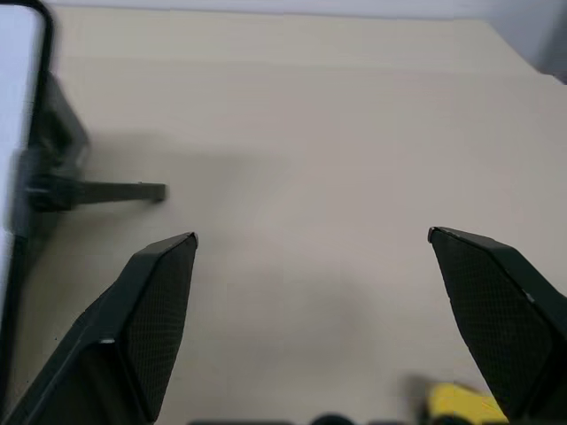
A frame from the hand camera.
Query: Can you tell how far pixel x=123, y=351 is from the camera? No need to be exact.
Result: 2 in
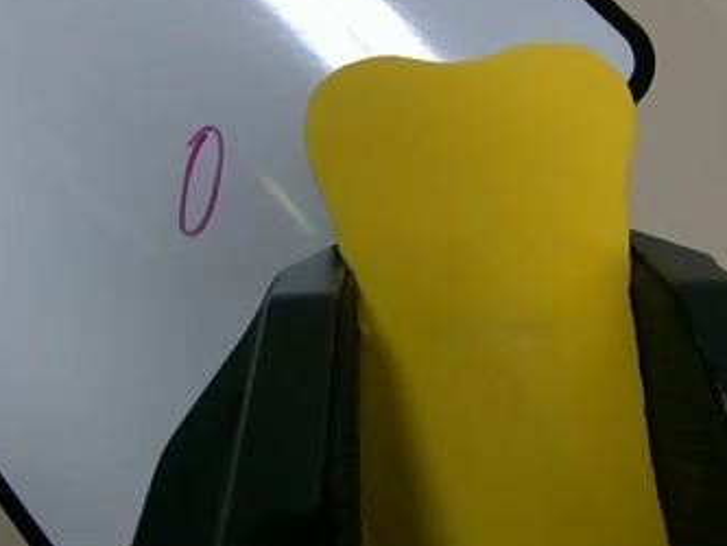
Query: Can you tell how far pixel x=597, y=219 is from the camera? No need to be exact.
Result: 4 in
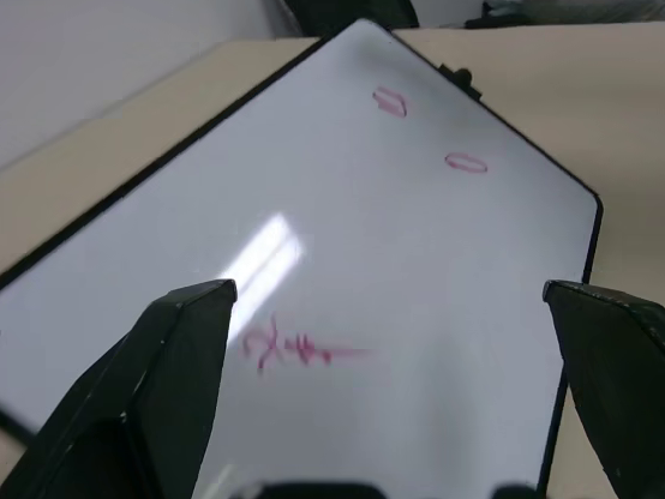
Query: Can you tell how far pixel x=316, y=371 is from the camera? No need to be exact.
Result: 7 in
